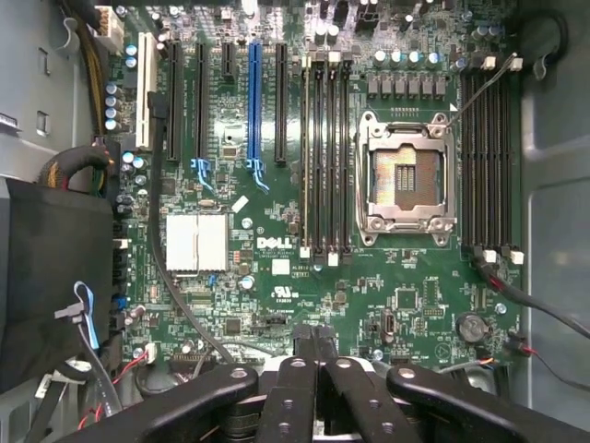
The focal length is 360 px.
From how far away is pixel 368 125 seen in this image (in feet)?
0.916

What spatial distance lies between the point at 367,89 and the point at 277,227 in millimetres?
127

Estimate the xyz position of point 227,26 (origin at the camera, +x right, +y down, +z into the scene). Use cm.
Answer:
(-5.2, -15.7, 28.3)

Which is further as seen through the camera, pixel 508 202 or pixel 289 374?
pixel 508 202

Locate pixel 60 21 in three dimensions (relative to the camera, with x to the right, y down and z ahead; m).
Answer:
(-0.153, -0.134, 0.235)

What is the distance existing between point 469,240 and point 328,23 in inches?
7.91

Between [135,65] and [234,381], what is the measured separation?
26.3 centimetres

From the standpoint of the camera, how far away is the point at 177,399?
8.7 centimetres

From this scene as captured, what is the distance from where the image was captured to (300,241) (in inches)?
10.91

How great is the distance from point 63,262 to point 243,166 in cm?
13.8

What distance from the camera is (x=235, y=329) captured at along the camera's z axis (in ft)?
0.903

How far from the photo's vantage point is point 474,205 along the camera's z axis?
28.0 centimetres

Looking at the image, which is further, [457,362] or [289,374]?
[457,362]

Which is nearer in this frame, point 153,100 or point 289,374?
point 289,374

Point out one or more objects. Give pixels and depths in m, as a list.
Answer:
- empty processor socket [405, 175]: 0.279 m

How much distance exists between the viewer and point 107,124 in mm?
271

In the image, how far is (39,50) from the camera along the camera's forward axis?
8.50 inches

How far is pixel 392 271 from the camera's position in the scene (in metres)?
0.279
